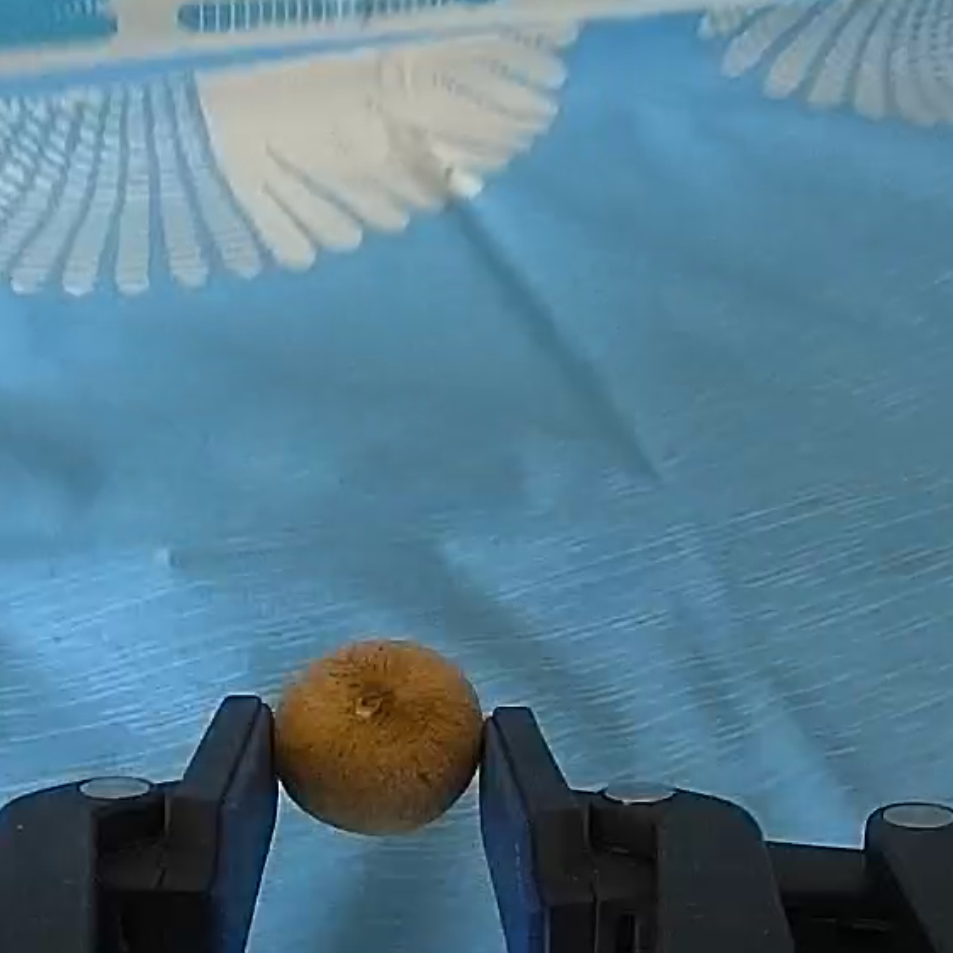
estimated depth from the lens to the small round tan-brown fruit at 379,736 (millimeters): 126
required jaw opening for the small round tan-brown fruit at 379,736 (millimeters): 21
